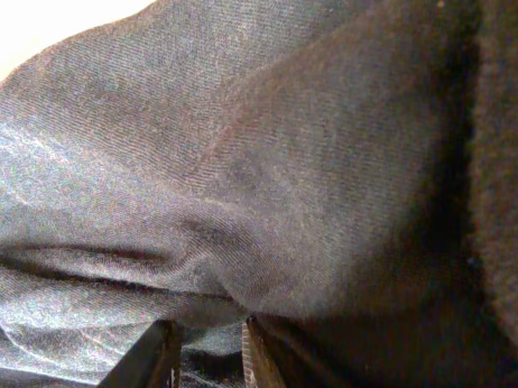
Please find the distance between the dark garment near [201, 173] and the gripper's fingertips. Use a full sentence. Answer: Measured at the fingertips, my distance to the dark garment near [201, 173] is 4.3 cm.
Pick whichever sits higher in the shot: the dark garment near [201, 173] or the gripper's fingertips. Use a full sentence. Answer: The dark garment near [201, 173] is higher in the shot.
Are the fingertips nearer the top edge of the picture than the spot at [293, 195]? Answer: No.
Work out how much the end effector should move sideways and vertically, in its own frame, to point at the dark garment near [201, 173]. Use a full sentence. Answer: The gripper should go 0.2 cm to the left and 4.2 cm up.
